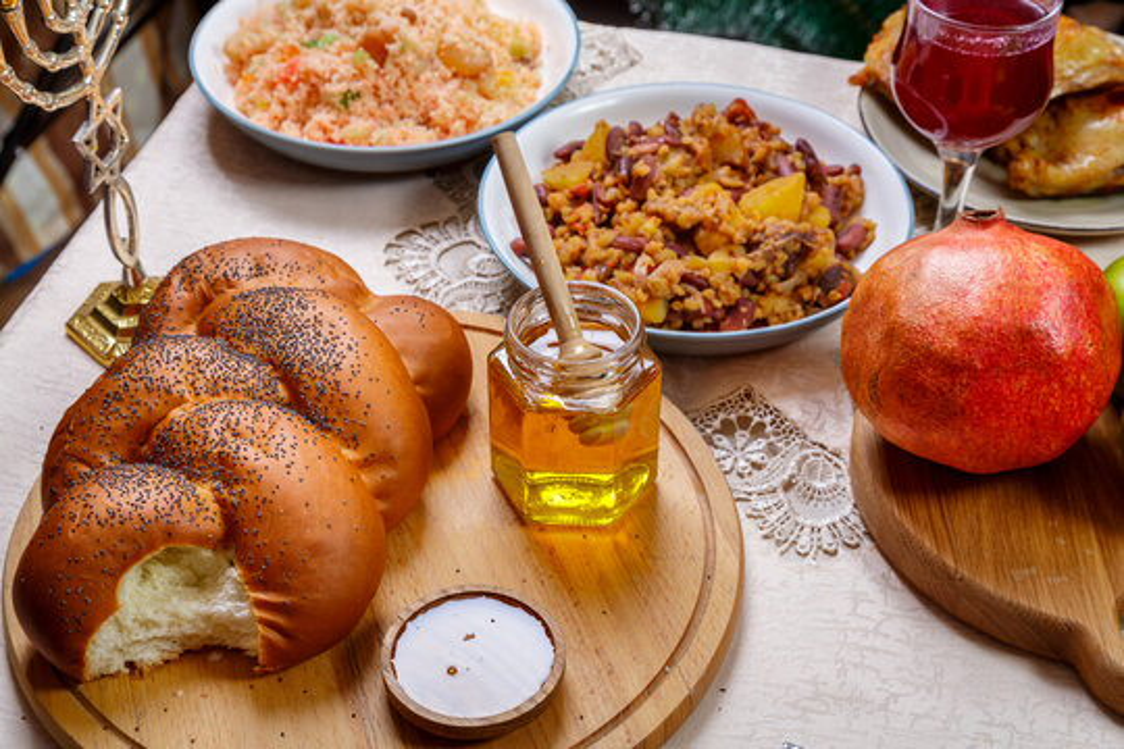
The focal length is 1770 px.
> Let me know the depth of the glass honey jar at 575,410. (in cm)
Around 70 centimeters.
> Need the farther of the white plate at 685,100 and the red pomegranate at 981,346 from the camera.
The white plate.
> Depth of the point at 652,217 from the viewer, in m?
Around 0.85 meters.
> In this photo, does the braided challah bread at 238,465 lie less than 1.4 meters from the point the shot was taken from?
Yes.
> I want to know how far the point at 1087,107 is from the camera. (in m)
Around 0.91 meters.
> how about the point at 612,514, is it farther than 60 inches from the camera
No.
